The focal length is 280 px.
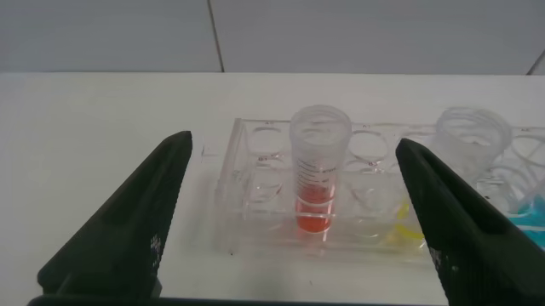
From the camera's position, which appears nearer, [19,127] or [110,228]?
[110,228]

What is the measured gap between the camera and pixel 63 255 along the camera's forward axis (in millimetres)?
66

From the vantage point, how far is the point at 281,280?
0.679 ft

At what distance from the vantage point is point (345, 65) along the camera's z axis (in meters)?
0.37

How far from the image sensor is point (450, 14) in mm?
311

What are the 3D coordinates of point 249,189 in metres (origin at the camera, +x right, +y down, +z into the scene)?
(-0.019, 0.032, 0.261)

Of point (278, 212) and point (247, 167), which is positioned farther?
point (247, 167)

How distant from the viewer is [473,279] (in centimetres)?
7.3

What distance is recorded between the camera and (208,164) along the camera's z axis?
289mm

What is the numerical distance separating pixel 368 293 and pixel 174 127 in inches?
10.36

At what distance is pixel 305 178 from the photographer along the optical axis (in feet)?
0.59

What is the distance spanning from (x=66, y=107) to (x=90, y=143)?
9.7cm

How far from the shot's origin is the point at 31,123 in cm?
35.7

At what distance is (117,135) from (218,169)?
0.470ft

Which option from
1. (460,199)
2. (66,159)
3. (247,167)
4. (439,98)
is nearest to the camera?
(460,199)

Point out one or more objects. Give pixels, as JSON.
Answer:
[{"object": "clear rack", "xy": [255, 205]}]

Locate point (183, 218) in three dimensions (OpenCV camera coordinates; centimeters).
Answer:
(-7.8, 5.6, 24.8)

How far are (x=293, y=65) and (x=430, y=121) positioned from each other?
0.18 meters
